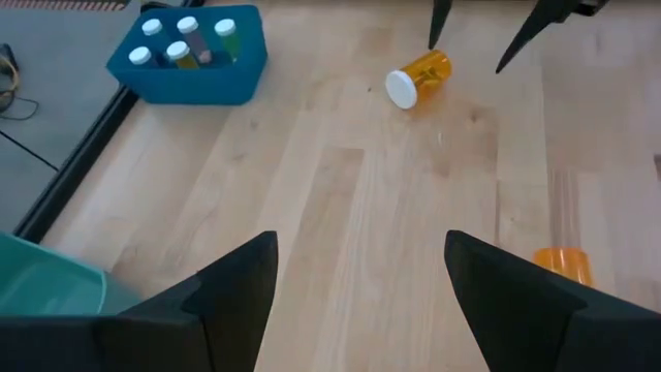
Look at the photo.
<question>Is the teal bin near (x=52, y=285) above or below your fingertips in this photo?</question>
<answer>The teal bin near (x=52, y=285) appears below the fingertips in the photo.</answer>
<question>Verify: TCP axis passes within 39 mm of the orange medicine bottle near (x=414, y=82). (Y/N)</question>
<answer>N</answer>
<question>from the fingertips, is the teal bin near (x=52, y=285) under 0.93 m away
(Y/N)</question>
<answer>Y</answer>
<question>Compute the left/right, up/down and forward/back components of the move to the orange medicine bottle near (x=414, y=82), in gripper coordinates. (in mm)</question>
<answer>You'd move 78 mm right, 41 mm up and 290 mm forward.</answer>
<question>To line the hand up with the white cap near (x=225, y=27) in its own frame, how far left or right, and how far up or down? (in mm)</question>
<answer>The in-plane displacement from the gripper axis to the white cap near (x=225, y=27) amounts to 151 mm left and 105 mm up.</answer>
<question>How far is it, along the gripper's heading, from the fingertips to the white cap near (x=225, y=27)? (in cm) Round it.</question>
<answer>Around 38 cm to go.</answer>
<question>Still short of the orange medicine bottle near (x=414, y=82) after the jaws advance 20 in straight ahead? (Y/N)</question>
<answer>N</answer>
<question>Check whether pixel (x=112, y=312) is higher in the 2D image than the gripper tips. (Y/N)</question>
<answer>N.</answer>
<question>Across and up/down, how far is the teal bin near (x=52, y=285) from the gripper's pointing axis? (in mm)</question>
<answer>The in-plane displacement from the gripper axis to the teal bin near (x=52, y=285) amounts to 309 mm left and 160 mm down.</answer>
